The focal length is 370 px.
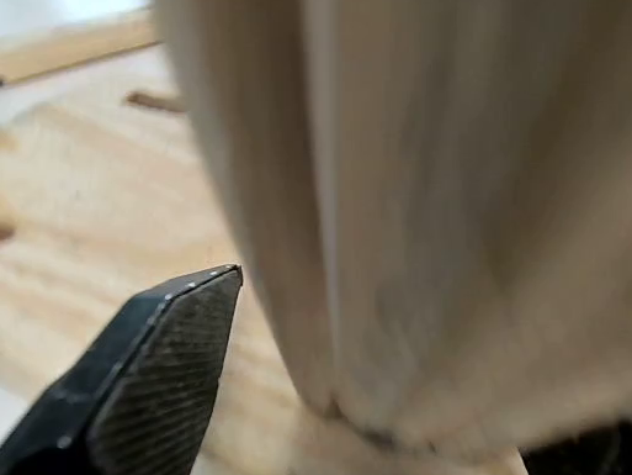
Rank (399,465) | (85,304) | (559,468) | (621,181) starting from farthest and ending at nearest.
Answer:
(85,304)
(399,465)
(559,468)
(621,181)

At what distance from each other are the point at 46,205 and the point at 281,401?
0.407 ft

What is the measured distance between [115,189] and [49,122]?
0.242 ft

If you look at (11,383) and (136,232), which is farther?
(136,232)

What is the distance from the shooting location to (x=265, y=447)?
3.45 inches

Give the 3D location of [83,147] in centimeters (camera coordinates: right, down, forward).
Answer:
(-10.6, -4.0, 18.5)

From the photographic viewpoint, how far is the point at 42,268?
0.131 m

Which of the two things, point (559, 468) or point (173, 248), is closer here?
point (559, 468)

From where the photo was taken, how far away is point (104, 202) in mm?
155

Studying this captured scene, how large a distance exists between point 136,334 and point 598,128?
0.066 m

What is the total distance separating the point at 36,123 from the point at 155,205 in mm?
98

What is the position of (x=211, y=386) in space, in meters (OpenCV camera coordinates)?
(-0.023, 0.034, 0.084)

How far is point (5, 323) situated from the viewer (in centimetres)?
11.6

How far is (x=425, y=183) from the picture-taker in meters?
0.048

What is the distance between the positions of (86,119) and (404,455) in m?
0.212

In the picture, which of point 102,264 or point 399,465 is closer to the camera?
point 399,465

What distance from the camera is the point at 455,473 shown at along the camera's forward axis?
0.265ft

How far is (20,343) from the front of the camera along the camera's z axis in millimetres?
110

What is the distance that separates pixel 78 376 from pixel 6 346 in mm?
75

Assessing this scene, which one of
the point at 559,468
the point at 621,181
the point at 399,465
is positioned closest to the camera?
the point at 621,181

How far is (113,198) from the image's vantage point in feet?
0.515

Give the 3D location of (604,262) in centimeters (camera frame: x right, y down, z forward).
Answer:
(3.6, 0.3, 4.3)

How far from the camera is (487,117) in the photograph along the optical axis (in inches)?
1.32
